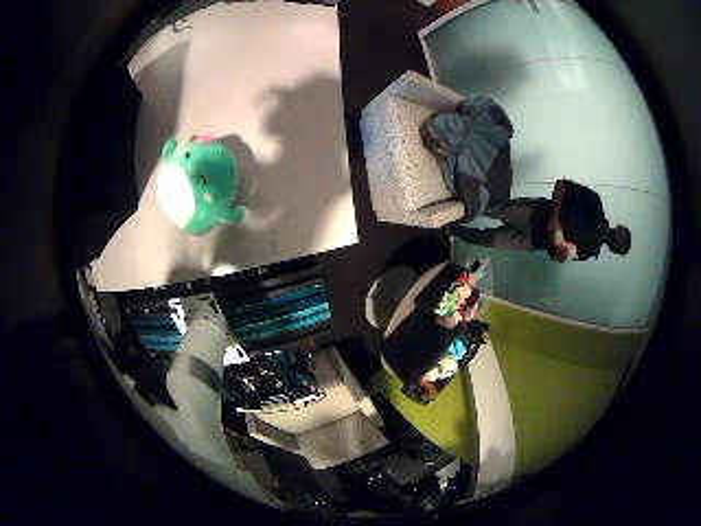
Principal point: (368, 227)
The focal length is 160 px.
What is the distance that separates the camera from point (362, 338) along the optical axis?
1.309 meters

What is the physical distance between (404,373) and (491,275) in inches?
40.67

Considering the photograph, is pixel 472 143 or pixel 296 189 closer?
pixel 296 189

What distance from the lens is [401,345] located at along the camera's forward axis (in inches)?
27.34

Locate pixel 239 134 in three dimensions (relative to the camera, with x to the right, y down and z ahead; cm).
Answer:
(-22.1, -15.2, 20.5)

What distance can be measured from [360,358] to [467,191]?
169.4 cm

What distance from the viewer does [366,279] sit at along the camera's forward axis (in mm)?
1276

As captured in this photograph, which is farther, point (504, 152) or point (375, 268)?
point (375, 268)

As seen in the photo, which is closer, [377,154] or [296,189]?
[296,189]

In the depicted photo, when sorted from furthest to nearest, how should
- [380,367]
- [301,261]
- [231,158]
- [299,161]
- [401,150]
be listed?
1. [380,367]
2. [401,150]
3. [301,261]
4. [299,161]
5. [231,158]

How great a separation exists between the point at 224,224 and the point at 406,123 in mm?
893

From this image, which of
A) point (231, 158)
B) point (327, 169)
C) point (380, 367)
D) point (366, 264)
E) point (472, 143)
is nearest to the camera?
point (231, 158)

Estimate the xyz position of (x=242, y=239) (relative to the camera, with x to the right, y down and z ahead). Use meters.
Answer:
(-0.214, 0.025, 0.227)

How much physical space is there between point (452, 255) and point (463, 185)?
4.248 ft

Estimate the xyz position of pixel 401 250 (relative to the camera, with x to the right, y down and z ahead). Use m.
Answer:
(0.278, 0.233, 1.448)

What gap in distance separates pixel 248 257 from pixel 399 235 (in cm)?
126.5

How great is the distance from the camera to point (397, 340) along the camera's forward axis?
0.734 metres

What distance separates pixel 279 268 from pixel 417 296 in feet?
2.580

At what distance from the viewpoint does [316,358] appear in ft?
3.069

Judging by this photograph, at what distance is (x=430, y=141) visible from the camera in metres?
0.816

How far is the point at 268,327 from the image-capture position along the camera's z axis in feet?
0.941

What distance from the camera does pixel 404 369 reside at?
0.586 metres

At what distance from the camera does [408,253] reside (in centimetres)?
149.3
